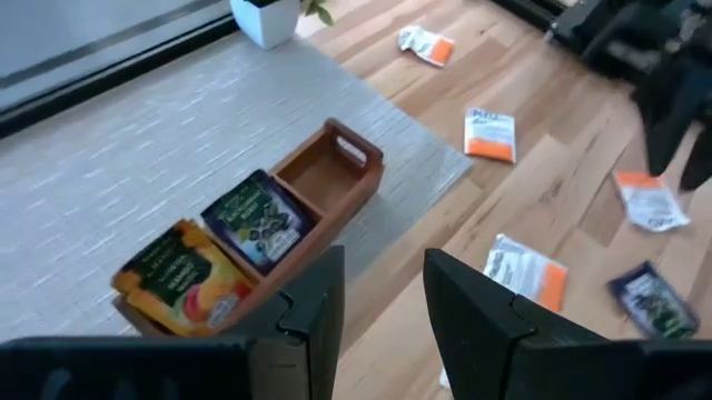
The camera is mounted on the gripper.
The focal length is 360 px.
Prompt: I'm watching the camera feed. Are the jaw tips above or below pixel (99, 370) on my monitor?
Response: The jaw tips appear above pixel (99, 370) in the camera image.

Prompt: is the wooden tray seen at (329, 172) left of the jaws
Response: yes

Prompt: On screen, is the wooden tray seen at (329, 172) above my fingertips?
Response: Yes.

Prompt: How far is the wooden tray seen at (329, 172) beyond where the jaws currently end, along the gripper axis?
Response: About 28.8 centimetres along the axis.

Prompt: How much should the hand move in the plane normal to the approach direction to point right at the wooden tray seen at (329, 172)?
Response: The gripper should go 4.3 centimetres left and 4.9 centimetres down.

